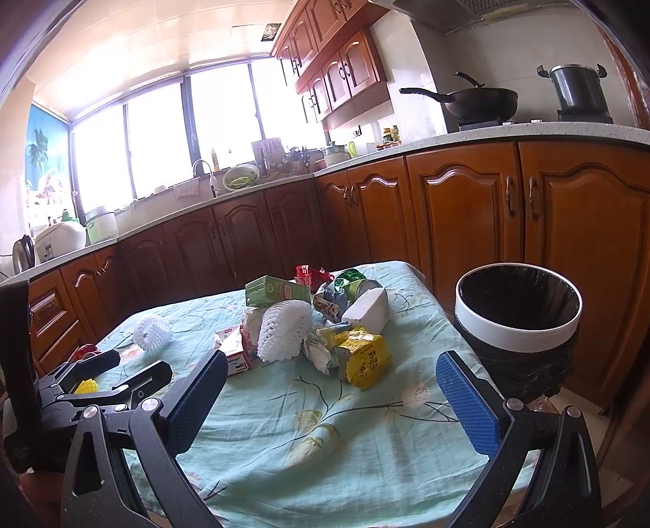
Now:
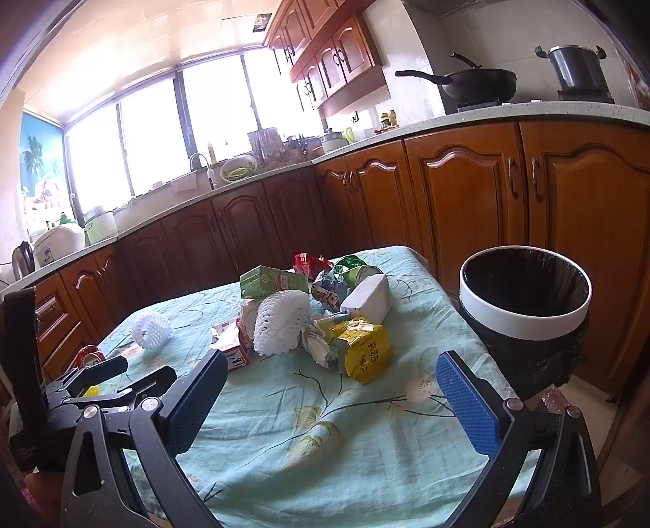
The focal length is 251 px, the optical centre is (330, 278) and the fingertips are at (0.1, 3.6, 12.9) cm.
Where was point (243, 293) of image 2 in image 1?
[248, 301]
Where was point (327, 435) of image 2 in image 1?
[328, 437]
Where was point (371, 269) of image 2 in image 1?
[371, 283]
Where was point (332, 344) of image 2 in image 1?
[333, 352]
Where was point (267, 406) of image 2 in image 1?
[269, 410]
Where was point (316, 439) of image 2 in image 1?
[318, 440]
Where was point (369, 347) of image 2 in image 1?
[369, 355]
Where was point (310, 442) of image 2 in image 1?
[311, 443]
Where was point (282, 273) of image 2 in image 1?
[286, 283]
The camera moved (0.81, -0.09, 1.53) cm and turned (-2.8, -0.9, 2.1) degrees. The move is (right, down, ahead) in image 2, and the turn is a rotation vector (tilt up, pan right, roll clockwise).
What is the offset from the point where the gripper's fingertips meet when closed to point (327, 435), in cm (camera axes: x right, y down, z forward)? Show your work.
Same point in image 1: (328, 437)
Lens distortion: too large to triangulate
Estimated depth ≈ 16.9 cm
Right of the camera ≈ -0.2 cm
Down from the camera ≈ 12.3 cm
Offset = (right, down, depth) - fingertips = (-0.2, 12.3, 16.9) - (0.1, 3.6, 12.9) = (-0.3, 8.7, 4.0) cm
Between the fingers? no
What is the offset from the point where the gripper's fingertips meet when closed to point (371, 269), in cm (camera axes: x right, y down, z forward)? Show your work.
Same point in image 1: (371, 283)
Lens distortion: small
Without the rotation = (371, 283) rotated by (2.8, 0.9, -2.1) degrees = (375, 269)
Shift in x = 375 - 371 = 4 px, too small to triangulate
Estimated depth ≈ 36.3 cm
Right of the camera = (x - centre x) × depth / focal length = (371 - 330) × 36.3 / 251 = 5.9 cm
Down from the camera = (y - centre y) × depth / focal length = (269 - 278) × 36.3 / 251 = -1.3 cm
Offset = (right, down, depth) - fingertips = (5.9, -1.3, 36.3) - (0.1, 3.6, 12.9) = (5.8, -4.9, 23.4) cm
Between the fingers? no
